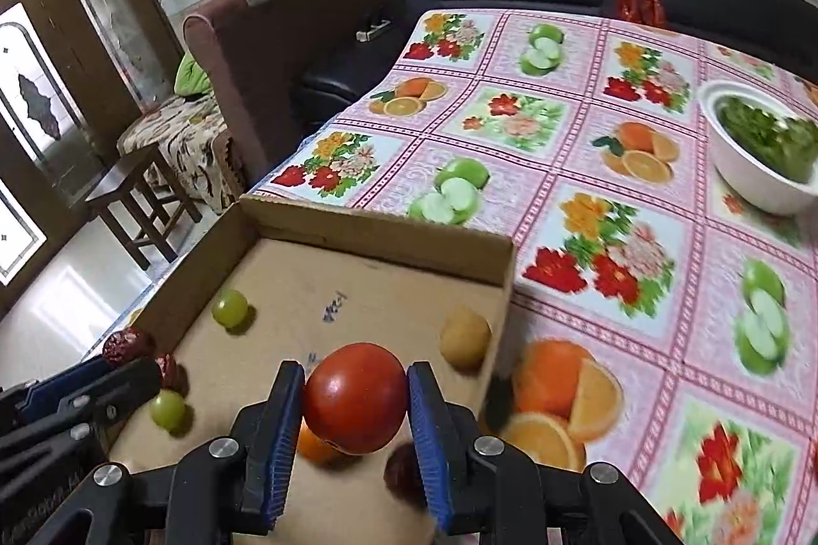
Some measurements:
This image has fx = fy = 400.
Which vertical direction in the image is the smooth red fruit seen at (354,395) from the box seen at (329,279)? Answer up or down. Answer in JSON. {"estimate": "down"}
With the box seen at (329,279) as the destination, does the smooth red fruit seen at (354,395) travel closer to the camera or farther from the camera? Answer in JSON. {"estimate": "farther"}
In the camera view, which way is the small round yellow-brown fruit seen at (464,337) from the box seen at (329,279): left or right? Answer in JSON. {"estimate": "right"}
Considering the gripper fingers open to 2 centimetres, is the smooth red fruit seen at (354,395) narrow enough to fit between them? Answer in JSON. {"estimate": false}
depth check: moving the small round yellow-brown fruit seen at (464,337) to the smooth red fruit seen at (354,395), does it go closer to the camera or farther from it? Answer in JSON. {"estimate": "closer"}
